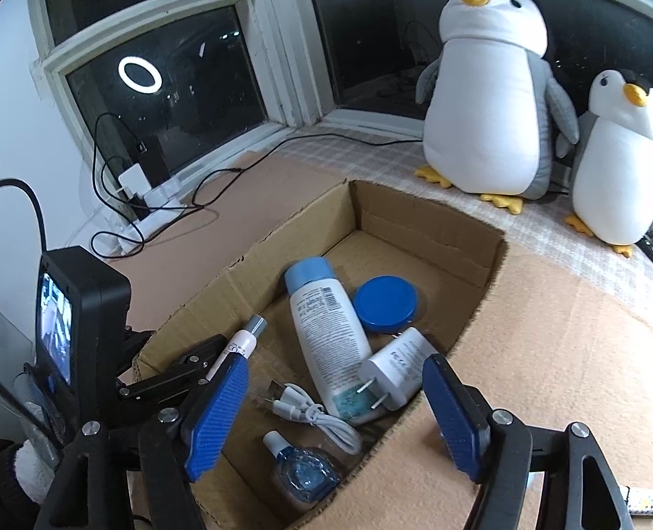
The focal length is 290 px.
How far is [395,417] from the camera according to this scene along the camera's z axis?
0.572 ft

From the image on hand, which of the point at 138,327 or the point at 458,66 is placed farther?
the point at 138,327

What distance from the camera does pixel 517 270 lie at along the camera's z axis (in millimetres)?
240

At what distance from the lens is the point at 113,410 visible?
11.1cm

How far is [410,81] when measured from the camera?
434mm

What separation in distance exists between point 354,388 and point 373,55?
1.798 ft

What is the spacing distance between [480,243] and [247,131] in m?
0.559

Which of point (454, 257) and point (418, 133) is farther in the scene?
point (418, 133)

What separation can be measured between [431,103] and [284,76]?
0.358 metres

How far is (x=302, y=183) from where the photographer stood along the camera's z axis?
0.418m

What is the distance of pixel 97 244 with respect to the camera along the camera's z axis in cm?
38.7

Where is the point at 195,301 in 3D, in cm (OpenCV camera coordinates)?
(-10.3, 2.8, 21.2)

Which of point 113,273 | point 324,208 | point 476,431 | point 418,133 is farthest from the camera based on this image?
point 418,133

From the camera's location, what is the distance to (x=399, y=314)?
8.40 inches

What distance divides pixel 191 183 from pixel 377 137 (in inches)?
14.08

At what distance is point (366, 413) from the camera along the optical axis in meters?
0.169

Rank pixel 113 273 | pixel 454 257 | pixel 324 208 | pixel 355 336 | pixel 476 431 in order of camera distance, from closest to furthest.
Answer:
1. pixel 476 431
2. pixel 113 273
3. pixel 355 336
4. pixel 454 257
5. pixel 324 208

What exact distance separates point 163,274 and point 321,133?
40.9cm

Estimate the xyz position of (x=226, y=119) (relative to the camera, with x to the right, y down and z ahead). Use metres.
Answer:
(-0.215, -0.314, 0.543)

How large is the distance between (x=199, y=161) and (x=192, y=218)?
0.179 meters

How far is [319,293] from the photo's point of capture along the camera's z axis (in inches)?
8.93

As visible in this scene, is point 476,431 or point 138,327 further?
point 138,327

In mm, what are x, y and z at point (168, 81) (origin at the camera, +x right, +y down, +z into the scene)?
(-299, -350, 412)
